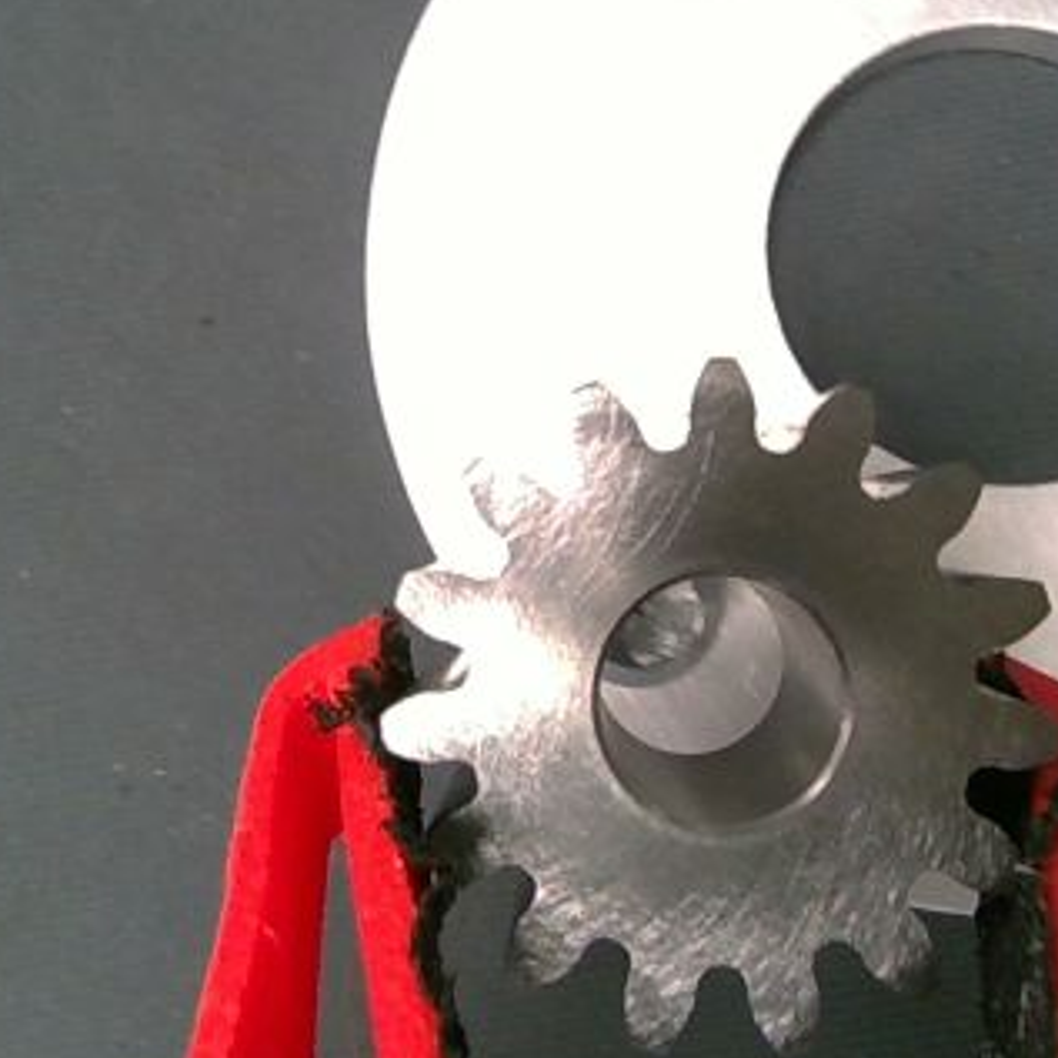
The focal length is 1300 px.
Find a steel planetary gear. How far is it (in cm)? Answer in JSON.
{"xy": [715, 709], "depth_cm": 8.5}
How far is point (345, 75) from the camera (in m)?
0.146
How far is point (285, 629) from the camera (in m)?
0.138
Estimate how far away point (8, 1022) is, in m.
0.134
